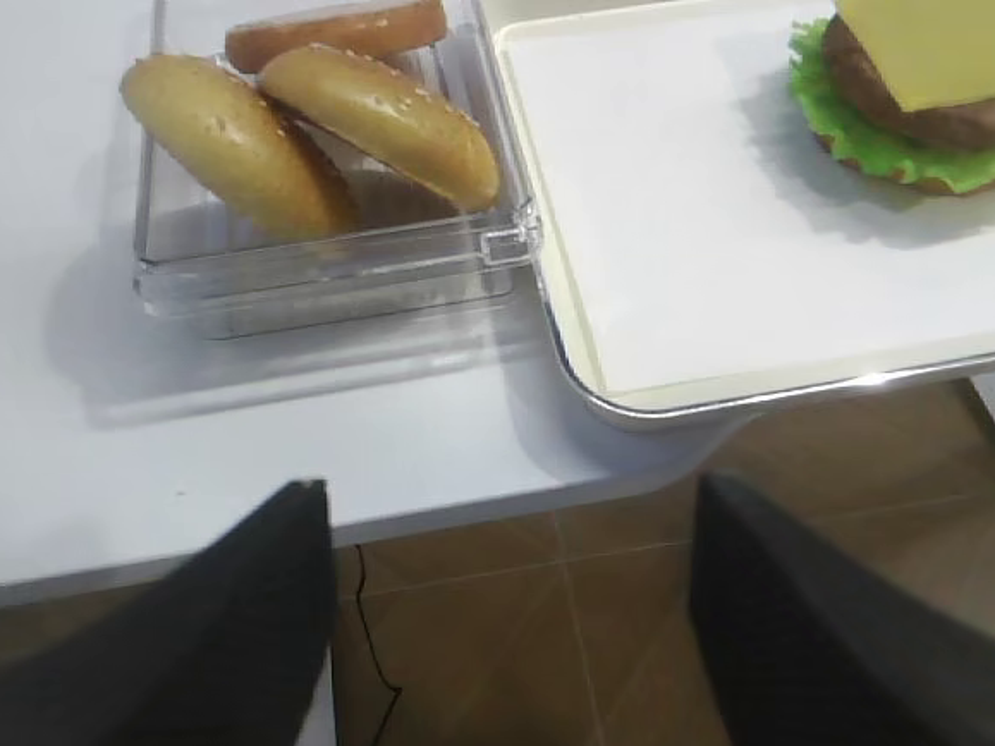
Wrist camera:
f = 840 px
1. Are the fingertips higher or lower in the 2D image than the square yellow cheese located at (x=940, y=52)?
lower
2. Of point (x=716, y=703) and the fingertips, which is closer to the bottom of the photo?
point (x=716, y=703)
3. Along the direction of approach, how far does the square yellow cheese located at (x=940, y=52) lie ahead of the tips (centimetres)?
21.4 cm
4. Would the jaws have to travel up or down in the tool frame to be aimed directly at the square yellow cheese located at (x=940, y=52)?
up
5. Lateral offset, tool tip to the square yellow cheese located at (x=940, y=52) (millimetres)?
right: 155 mm
